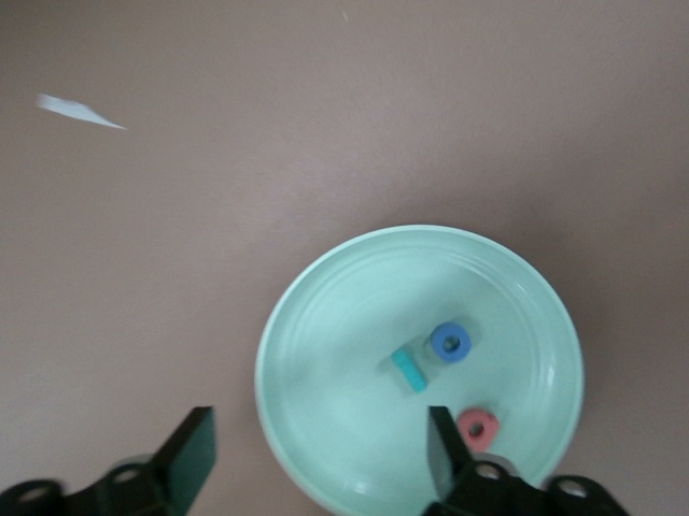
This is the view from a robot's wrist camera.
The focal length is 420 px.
[request] How far is the green plate near (324, 356) to pixel (385, 272)? [cm] Round it. Tell me briefly.
[reply] About 7 cm, straight-line.
[request] Tell me how far into the scene the green plate near (324, 356) sits, measured from the camera. [cm] Round it. Tell me briefly.
[reply] Close to 27 cm.
[request] Camera-to-pixel (160, 263) range? [cm] Round it. Tell me briefly.
[reply] Looks like 28 cm.
[request] What distance separates pixel (221, 70) from the camera? [cm] Round it. Tell me briefly.
[reply] Roughly 26 cm.
[request] Checking: how far is pixel (159, 52) from my camera right now? [cm] Round it. Tell me briefly.
[reply] Around 26 cm.
[request] What's the camera depth reading for pixel (345, 238)? [cm] Round it. Tell me briefly.
[reply] That's 27 cm.
